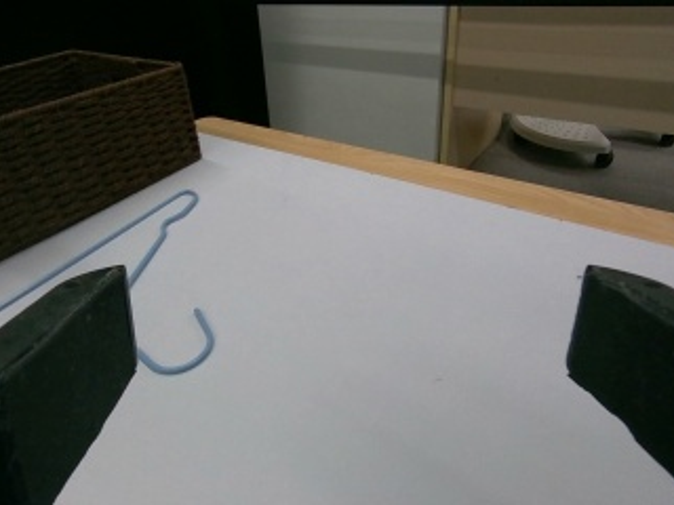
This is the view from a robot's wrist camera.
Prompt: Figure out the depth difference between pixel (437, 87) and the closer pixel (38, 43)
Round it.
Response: about 19 in

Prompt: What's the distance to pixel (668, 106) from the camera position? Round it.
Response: about 46 in

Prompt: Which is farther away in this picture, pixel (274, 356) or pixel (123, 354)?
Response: pixel (274, 356)

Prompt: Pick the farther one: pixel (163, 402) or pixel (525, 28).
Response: pixel (525, 28)

